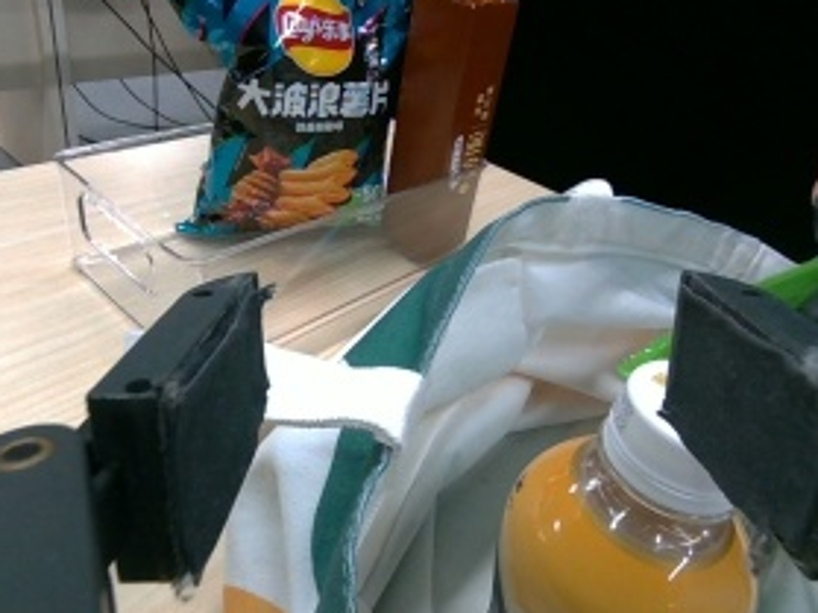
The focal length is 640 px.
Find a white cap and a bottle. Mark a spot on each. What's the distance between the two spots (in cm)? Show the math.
White cap: at (652, 459), depth: about 12.9 cm
Bottle: at (620, 538), depth: about 13.8 cm
Difference in the image plane: about 2.0 cm
Depth difference = 13.8 - 12.9 = 0.9 cm
Total distance = sqrt(difference in the image plane^2 + depth difference^2) = sqrt(2.0^2 + 0.9^2) = 2.2 cm
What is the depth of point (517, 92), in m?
1.36
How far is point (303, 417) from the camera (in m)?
0.16
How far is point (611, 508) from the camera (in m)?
0.14
